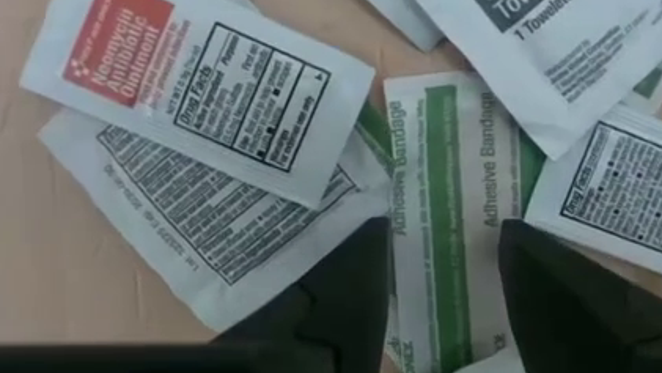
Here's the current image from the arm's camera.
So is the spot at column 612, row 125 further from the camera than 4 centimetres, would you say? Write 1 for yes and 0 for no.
1

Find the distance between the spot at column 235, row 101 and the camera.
10.4 centimetres

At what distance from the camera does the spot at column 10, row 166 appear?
11.0 centimetres

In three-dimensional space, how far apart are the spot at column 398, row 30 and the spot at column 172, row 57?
4.5 centimetres

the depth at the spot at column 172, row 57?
10.4 centimetres

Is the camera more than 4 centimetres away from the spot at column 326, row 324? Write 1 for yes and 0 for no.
1

